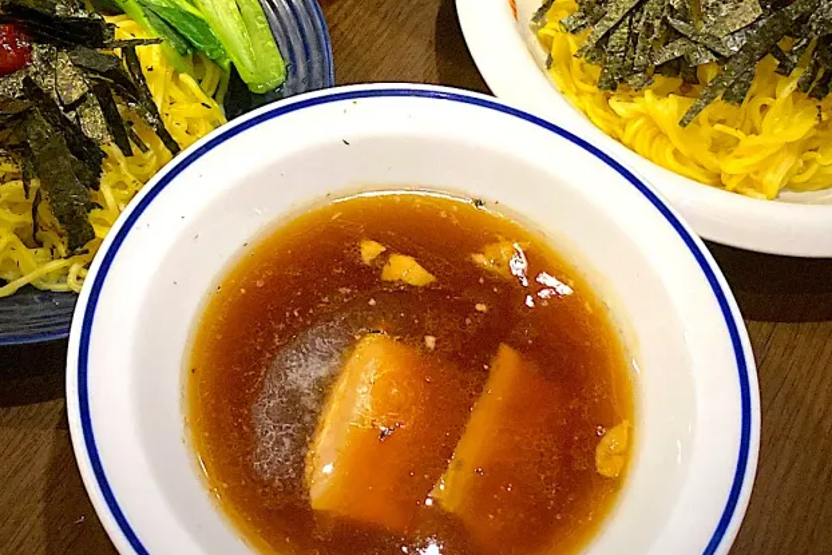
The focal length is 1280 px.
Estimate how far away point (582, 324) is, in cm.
40.8
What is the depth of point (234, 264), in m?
0.40
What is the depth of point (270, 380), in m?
0.39
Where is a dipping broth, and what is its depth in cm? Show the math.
Position in the image: (409, 401)
Edge pixels: (201, 329), (622, 478)
Apparent size = √((622 - 201)² + (478 - 329)²) = 447 px
Real size ≈ 13.6 cm
Depth = focal length · real size / apparent size = 1280 · 13.6 / 447 = 38.9 cm
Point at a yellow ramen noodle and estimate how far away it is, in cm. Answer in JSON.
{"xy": [765, 111], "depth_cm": 50.1}
